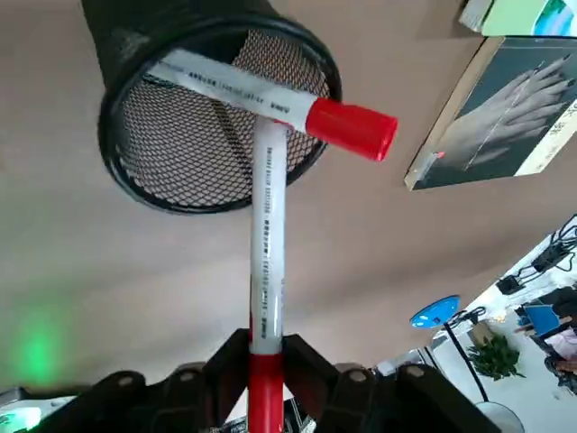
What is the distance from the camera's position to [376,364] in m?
1.253

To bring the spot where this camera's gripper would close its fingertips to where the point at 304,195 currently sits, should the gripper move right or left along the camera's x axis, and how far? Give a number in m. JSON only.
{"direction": "right", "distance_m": 0.023}

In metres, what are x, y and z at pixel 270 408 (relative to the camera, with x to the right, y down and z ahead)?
(-0.008, 0.073, 0.132)

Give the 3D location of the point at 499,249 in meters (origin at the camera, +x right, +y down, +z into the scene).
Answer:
(0.436, 0.065, 0.719)

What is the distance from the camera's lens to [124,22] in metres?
0.134

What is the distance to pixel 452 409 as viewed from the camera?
0.088 m

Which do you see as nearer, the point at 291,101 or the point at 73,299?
the point at 291,101

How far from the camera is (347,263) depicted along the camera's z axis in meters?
0.499

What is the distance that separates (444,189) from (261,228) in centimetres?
36.8

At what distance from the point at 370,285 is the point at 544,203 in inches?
13.24

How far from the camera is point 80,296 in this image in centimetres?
33.7

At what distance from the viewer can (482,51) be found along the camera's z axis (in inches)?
10.79

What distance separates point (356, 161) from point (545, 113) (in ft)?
0.693

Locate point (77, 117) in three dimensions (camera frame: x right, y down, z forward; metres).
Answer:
(-0.126, -0.060, 0.206)

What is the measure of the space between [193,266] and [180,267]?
1.3 centimetres

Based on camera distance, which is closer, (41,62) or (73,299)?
(41,62)

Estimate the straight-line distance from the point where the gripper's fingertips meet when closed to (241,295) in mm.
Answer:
311

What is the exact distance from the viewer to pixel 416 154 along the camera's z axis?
0.358 meters

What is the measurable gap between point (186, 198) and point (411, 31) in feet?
0.660

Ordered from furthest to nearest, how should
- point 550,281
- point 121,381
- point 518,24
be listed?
point 550,281 → point 518,24 → point 121,381

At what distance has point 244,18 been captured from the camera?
103 mm

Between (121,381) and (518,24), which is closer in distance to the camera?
(121,381)

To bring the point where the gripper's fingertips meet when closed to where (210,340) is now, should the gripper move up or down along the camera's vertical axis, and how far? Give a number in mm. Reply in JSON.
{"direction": "down", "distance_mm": 135}

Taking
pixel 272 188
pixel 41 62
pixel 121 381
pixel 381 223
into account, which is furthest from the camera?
pixel 381 223

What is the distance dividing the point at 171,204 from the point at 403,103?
22.8cm

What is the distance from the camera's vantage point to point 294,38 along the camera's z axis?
0.112 m

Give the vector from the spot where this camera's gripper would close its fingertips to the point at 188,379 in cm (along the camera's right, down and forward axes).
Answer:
(-2.3, -0.5, -4.9)
